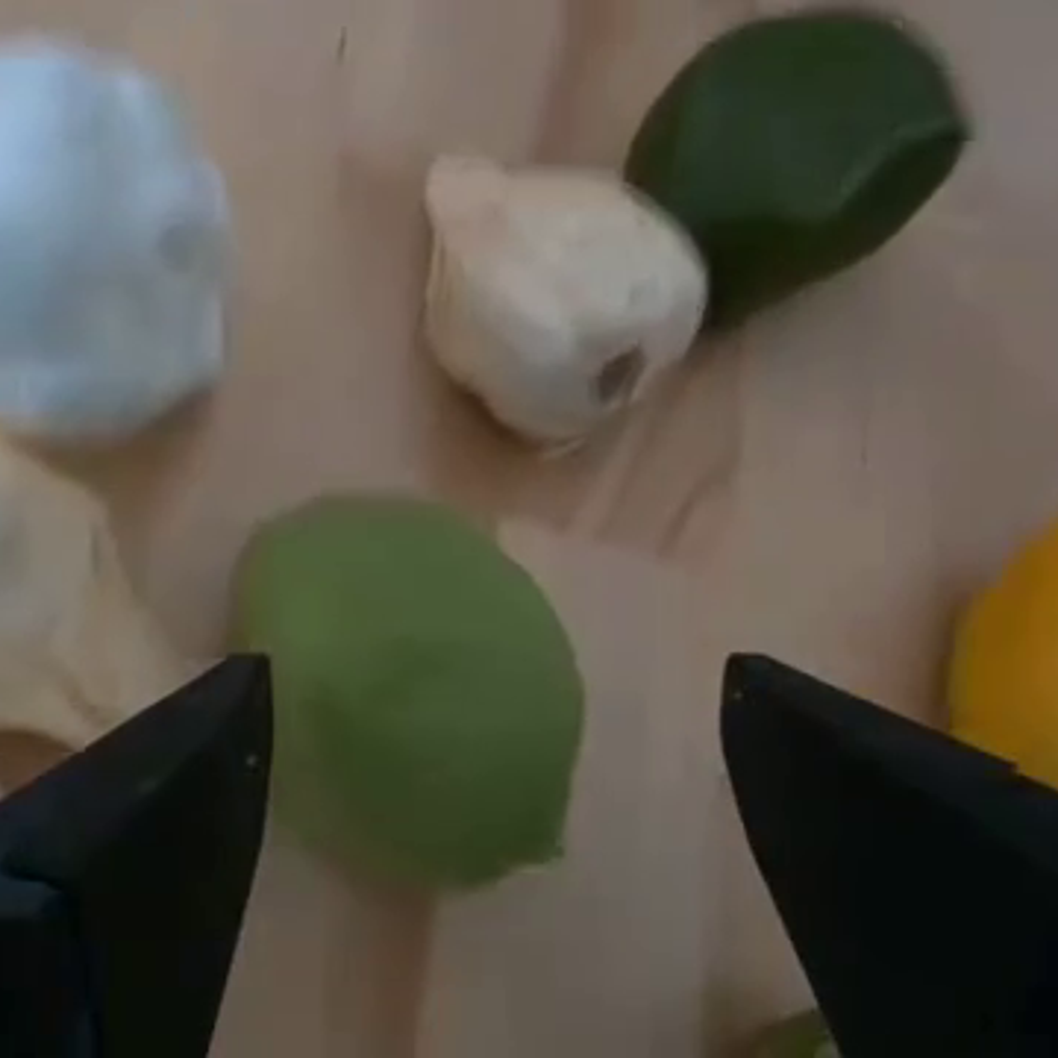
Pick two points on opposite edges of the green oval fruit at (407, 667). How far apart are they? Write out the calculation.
Physical size ≈ 5.8 cm
Endpoints: (360, 492), (468, 889)
Size in the image = √((468 − 360)² + (889 − 492)²) = 411 px
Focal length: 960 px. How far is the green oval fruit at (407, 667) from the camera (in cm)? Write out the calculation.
Depth = focal length × physical size ÷ size in the image = 960 × 5.8 ÷ 411 = 13.5 cm
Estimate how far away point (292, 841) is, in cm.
14.9
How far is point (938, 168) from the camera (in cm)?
17.3
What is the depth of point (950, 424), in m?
0.21
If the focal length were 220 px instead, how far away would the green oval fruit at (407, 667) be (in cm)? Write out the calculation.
Depth = focal length × physical size ÷ size in the image = 220 × 5.8 ÷ 411 = 3.1 cm
